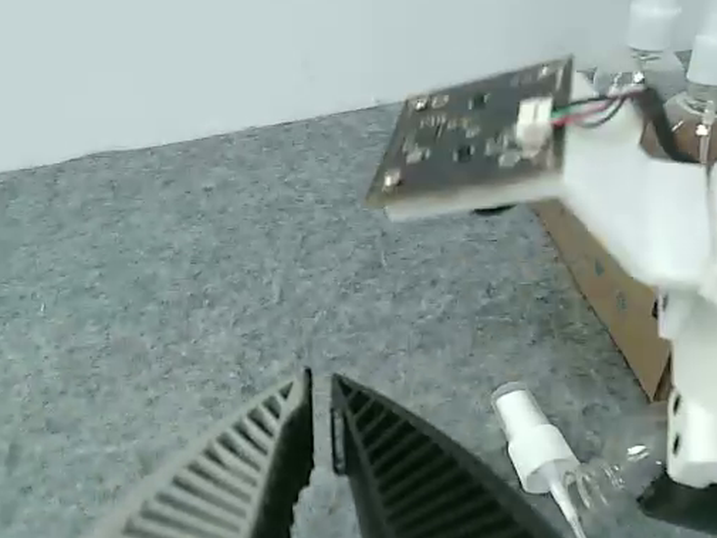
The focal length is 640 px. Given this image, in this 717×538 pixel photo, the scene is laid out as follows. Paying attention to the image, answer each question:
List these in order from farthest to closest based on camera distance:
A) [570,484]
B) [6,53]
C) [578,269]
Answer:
1. [6,53]
2. [578,269]
3. [570,484]

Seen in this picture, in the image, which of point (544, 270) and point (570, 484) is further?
point (544, 270)

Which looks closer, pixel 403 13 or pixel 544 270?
pixel 544 270

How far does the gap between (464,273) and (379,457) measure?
0.19 metres

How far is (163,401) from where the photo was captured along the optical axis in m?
0.26

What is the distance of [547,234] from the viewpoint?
30.2cm

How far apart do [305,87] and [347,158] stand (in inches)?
3.29

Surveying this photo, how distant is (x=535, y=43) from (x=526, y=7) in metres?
0.02

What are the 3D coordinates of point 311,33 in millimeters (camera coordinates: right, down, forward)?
(-29, -148, 408)

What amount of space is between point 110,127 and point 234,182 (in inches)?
4.48

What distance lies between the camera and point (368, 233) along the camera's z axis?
0.32m

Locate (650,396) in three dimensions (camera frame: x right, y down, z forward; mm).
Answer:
(108, 47, 232)

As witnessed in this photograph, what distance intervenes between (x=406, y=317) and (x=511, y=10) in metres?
0.25

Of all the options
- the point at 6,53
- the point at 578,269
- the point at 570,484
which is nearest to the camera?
the point at 570,484

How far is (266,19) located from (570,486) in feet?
1.05

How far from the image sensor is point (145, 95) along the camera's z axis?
409 mm

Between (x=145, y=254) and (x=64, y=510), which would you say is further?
(x=145, y=254)

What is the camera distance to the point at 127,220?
34.2 centimetres

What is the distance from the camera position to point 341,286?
292 millimetres

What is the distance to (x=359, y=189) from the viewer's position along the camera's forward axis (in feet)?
1.12

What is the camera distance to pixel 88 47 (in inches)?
15.54

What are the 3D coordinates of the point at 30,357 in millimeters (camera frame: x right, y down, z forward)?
(-143, 38, 285)

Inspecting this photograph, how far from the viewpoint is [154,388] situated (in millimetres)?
265
